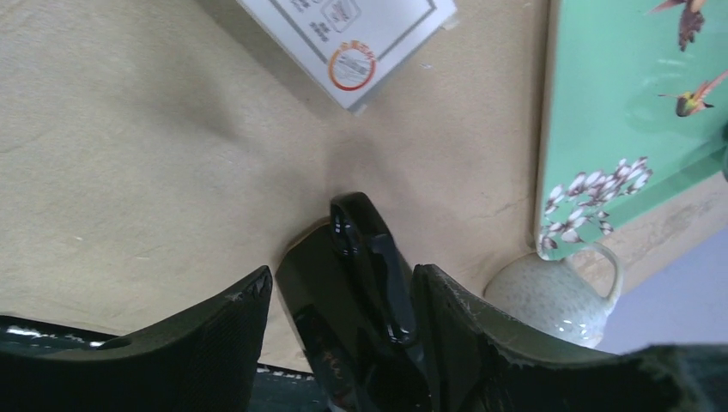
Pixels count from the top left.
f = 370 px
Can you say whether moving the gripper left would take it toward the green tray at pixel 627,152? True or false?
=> false
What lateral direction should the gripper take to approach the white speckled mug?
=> right
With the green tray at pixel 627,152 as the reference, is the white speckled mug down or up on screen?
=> down
